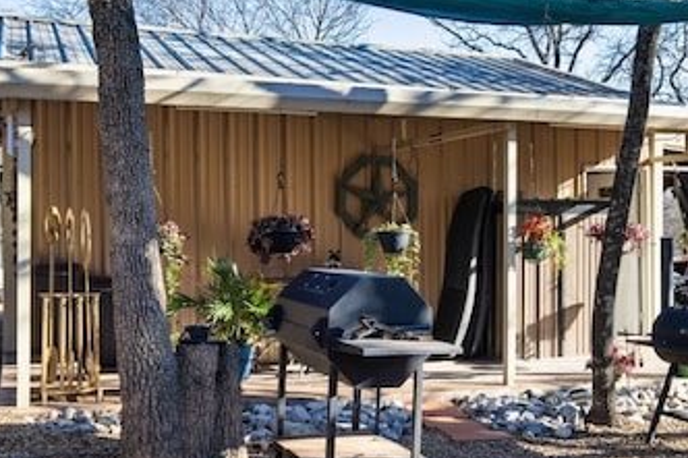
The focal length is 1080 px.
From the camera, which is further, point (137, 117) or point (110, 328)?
point (110, 328)

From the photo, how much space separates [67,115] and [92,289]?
156 cm

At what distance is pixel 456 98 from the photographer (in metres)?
8.87

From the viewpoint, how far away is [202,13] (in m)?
28.8

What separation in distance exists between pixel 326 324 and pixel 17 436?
8.11ft

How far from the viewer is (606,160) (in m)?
11.1

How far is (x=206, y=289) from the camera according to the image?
9733 mm

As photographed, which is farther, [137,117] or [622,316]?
[622,316]

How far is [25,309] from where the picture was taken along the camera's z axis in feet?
25.3

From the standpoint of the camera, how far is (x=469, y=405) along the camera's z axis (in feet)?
26.7

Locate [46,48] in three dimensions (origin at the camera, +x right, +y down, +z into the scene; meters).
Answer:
(-2.57, -1.57, 9.74)

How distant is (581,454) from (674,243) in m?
6.70

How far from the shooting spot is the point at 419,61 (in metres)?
12.2

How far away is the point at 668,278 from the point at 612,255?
4.77 m

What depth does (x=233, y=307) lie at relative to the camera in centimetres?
827

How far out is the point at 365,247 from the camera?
987 centimetres

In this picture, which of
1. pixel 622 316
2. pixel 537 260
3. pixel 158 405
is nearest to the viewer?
pixel 158 405

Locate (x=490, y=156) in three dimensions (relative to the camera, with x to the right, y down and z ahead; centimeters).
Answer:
(147, -73, 1083)

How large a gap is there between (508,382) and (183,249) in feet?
10.5

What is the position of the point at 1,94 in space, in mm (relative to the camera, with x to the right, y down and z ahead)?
(-2393, -946, 7895)

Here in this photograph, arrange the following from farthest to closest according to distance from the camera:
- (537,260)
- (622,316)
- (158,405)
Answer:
(622,316) → (537,260) → (158,405)

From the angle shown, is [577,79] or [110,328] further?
[577,79]

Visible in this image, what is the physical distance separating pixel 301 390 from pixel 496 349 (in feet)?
8.86
